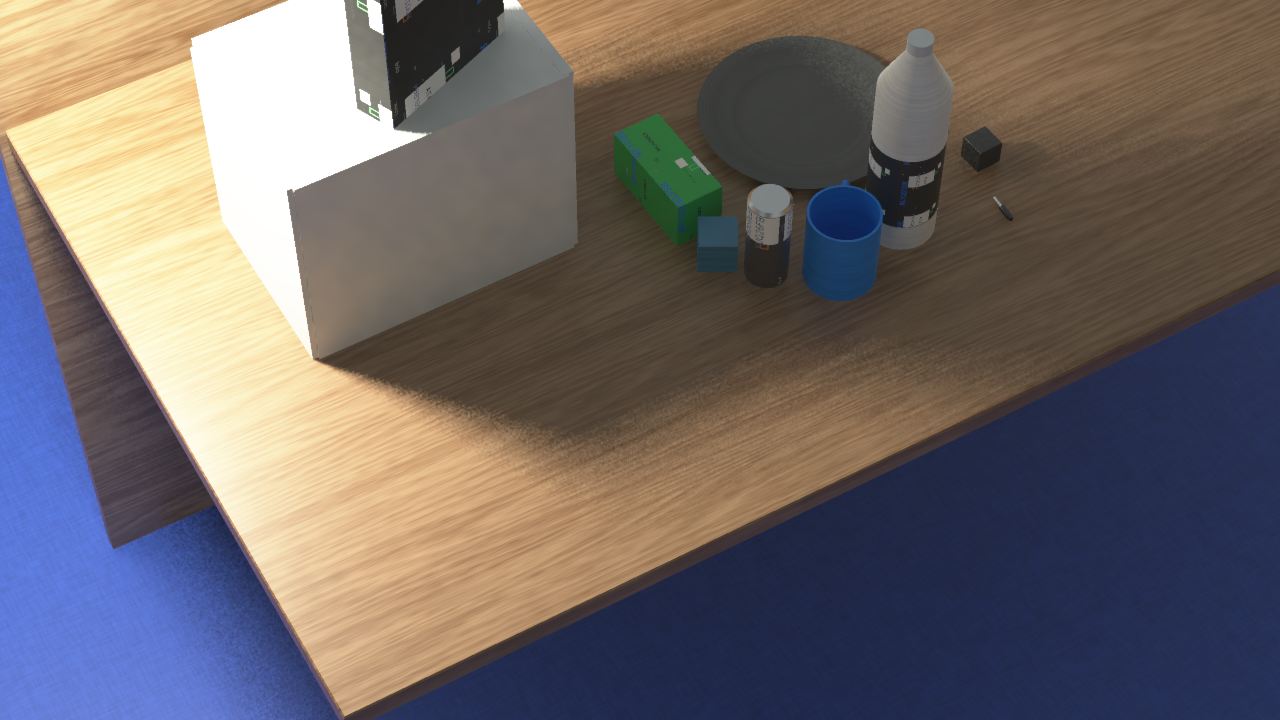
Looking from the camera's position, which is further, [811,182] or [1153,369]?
[1153,369]

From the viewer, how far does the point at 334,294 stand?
115.54 inches

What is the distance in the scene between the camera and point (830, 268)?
9.902 ft

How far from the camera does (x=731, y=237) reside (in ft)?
10.033

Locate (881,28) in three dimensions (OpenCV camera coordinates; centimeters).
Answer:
(31.2, -42.8, 334.3)

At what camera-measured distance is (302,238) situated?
2.838m

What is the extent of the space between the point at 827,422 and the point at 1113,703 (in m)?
1.053

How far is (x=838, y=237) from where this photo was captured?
10.172 feet

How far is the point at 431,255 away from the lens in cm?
297.8

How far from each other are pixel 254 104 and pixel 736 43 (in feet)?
2.409

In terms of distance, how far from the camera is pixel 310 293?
2911 mm

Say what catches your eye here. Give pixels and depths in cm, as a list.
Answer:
- cube (717, 244): 305.1 cm
- block (981, 149): 316.5 cm

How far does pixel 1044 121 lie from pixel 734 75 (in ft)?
1.289

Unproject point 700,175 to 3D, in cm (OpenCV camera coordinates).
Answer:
(7.2, -22.0, 308.8)

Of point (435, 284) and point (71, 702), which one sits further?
point (71, 702)

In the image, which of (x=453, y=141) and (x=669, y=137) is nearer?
(x=453, y=141)

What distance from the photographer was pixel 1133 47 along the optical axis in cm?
332.2

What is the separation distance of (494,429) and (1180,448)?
1.518 metres
